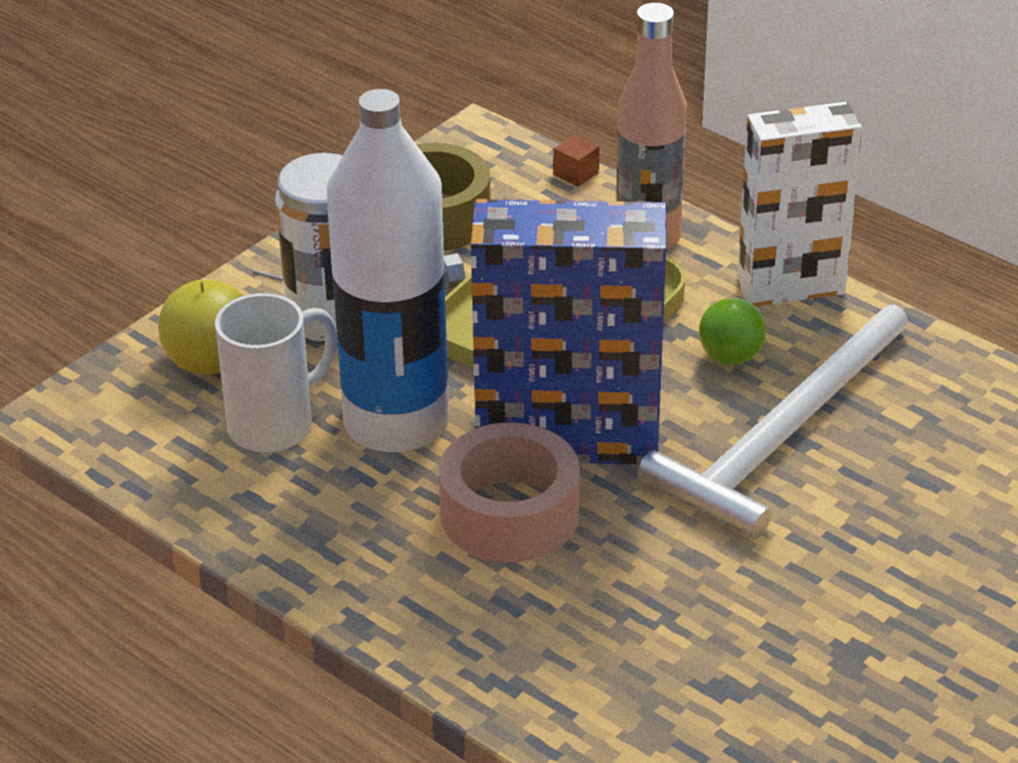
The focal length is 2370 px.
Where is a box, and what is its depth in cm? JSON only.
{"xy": [571, 321], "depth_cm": 182.5}
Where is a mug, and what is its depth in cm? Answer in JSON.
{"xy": [268, 370], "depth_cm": 187.9}
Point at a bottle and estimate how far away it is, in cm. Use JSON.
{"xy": [653, 123], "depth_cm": 204.9}
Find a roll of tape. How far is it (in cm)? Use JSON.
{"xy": [509, 520], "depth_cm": 180.3}
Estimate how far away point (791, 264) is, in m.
2.052
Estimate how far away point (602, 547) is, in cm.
184.3
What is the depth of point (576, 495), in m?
1.837
